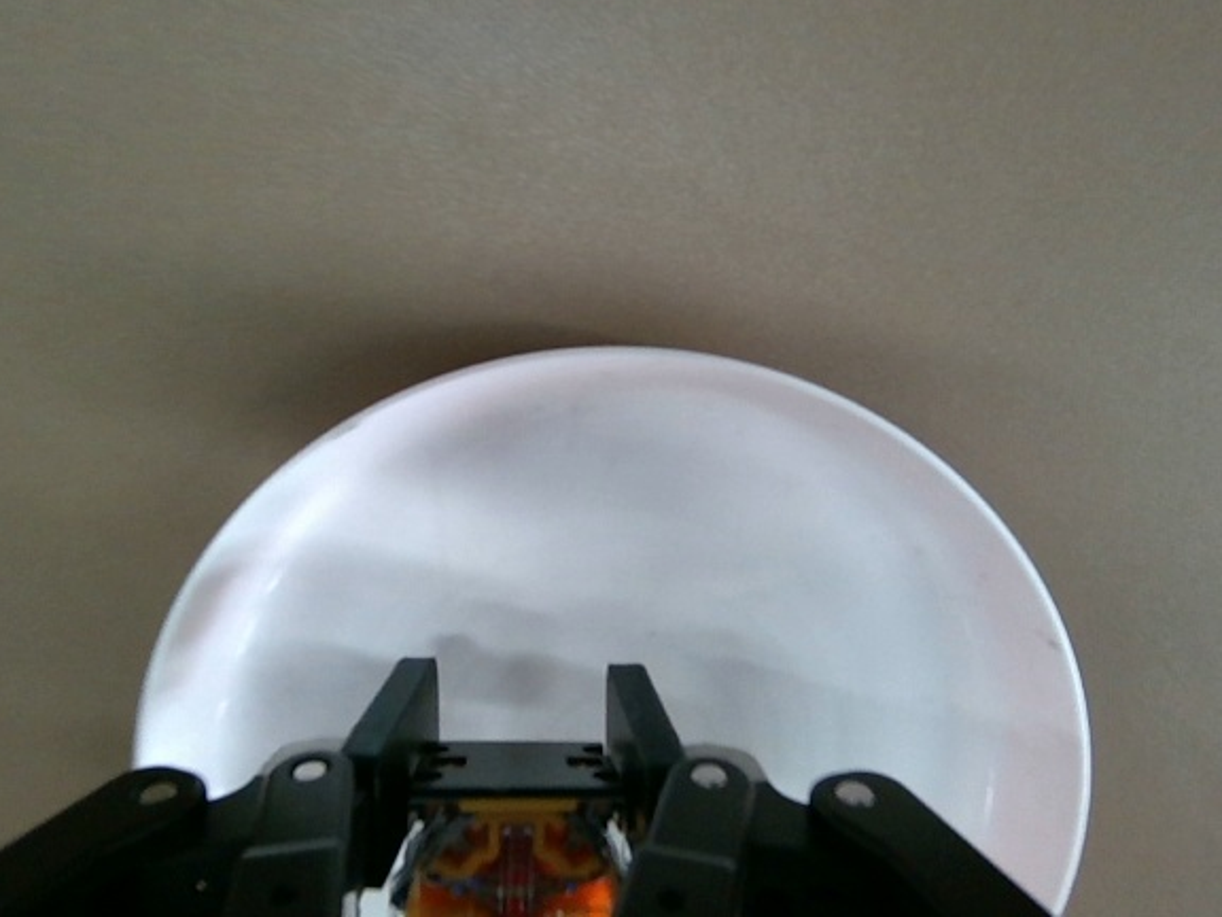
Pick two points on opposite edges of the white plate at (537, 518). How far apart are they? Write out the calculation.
True span ≈ 15.9 cm
Opposite edges: (214, 541), (1071, 658)
Span in the image = sqrt((1071 - 214)^2 + (658 - 541)^2) = 865 px
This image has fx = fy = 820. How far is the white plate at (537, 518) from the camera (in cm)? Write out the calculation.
Depth = focal length * true span / span in the image = 820 * 15.9 / 865 = 15.1 cm
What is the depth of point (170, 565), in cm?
16.5
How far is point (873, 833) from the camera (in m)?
0.102
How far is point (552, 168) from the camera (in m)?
0.151
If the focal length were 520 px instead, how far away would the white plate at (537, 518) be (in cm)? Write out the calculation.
Depth = focal length * true span / span in the image = 520 * 15.9 / 865 = 9.6 cm
